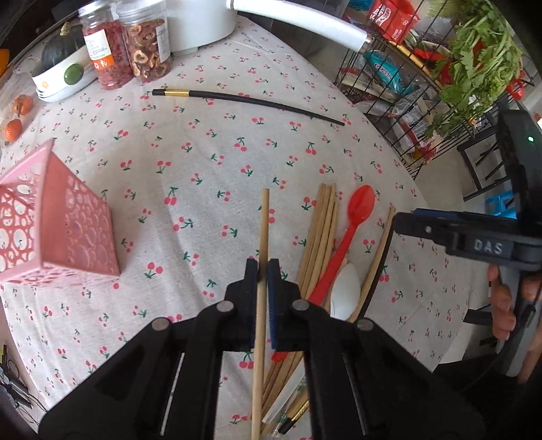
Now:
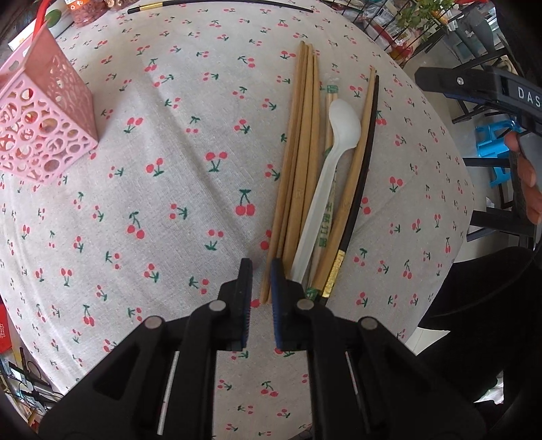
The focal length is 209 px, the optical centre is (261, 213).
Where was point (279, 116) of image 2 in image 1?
hidden
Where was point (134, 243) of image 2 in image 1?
hidden
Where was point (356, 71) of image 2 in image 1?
[374, 217]
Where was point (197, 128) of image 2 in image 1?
[213, 292]
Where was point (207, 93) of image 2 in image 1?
[224, 255]
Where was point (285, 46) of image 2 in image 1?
[309, 188]
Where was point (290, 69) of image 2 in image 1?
[308, 225]
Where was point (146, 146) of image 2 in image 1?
[167, 299]
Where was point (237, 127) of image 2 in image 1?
hidden
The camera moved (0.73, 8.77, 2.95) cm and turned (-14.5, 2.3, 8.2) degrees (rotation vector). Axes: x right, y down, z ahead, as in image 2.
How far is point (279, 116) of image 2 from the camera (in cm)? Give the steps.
Match in image 1: hidden, so can't triangulate
Depth: about 14.4 cm
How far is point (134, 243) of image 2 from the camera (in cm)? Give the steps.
Match in image 1: hidden, so can't triangulate
Depth: about 11.7 cm
